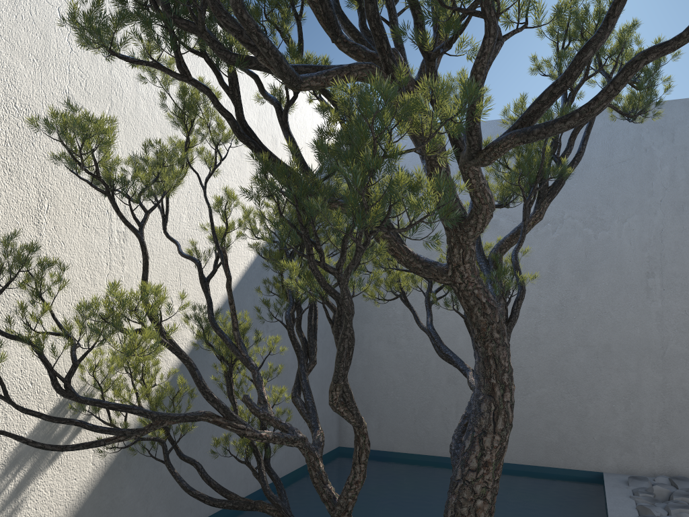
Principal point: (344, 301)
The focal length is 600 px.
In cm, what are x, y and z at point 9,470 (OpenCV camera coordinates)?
(-127, 64, 225)

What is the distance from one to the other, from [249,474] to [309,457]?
1899 mm

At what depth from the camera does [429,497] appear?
3.99 meters

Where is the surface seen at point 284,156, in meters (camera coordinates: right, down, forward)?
(-0.43, -1.05, 4.32)

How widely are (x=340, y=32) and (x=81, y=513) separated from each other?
2199 millimetres

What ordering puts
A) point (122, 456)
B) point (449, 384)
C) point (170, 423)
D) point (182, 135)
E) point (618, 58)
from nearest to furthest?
point (170, 423) < point (618, 58) < point (122, 456) < point (182, 135) < point (449, 384)

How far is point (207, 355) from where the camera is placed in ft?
11.3

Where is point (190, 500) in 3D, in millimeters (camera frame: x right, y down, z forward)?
(-851, 1094, 3278)

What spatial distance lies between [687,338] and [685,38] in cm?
383

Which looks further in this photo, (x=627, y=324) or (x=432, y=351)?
(x=432, y=351)

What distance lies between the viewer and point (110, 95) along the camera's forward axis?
2.73m

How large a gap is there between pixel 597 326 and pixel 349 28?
3262 mm

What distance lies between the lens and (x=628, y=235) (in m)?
4.44

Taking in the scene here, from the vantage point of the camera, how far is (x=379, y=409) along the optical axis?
5138 mm

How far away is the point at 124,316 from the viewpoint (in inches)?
66.6

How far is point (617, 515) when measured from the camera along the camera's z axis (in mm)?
3500

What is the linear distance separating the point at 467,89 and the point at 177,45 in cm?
87

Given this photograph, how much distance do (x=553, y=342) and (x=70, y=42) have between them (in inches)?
148

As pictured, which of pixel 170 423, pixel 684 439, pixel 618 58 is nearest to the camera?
pixel 170 423

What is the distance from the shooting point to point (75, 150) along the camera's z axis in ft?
5.59

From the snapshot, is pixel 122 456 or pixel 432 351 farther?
pixel 432 351

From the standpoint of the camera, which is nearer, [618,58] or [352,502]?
[352,502]

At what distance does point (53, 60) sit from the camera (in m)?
2.44
